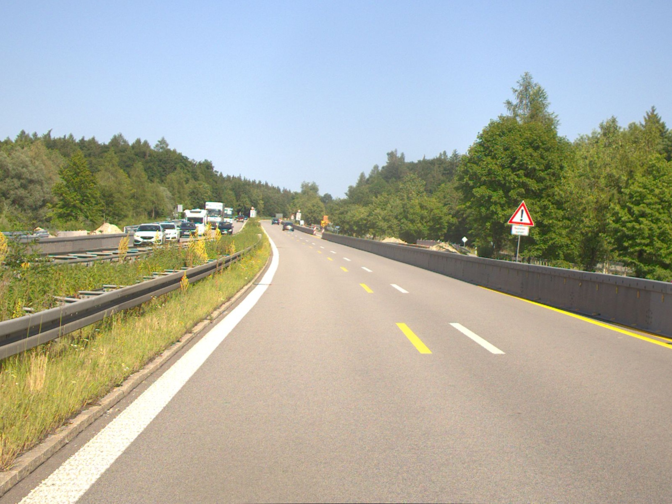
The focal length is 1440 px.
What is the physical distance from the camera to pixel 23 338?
11787 millimetres

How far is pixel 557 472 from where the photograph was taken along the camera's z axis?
913 centimetres

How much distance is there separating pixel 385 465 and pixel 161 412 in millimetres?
3270

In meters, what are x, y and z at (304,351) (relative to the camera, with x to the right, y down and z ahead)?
(-0.40, 1.25, 18.20)

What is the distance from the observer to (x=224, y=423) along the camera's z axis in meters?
11.5

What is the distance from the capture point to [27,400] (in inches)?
390

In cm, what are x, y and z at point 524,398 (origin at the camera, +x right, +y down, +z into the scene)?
(173, 133, 1318)

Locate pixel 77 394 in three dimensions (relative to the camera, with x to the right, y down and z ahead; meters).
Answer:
(-1.94, 1.06, 10.87)

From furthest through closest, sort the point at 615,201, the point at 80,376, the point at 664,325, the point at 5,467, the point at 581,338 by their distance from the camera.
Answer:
the point at 615,201 > the point at 664,325 > the point at 581,338 > the point at 80,376 > the point at 5,467

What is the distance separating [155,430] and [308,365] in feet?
17.8

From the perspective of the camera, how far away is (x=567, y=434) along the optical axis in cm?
1090

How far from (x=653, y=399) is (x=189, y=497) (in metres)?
6.07

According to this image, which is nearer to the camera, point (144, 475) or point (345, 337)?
point (144, 475)

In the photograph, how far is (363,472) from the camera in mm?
9141

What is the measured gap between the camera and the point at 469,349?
61.1 ft

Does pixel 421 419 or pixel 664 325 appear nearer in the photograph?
pixel 421 419

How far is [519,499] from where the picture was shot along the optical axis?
831 cm

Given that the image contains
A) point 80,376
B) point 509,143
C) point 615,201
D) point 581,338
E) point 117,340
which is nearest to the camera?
point 80,376

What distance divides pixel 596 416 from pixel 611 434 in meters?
1.08

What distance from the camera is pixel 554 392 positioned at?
1369 centimetres

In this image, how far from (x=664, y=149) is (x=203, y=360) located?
1542 inches

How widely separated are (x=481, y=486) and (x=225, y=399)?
187 inches

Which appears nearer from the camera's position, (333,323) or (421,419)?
(421,419)
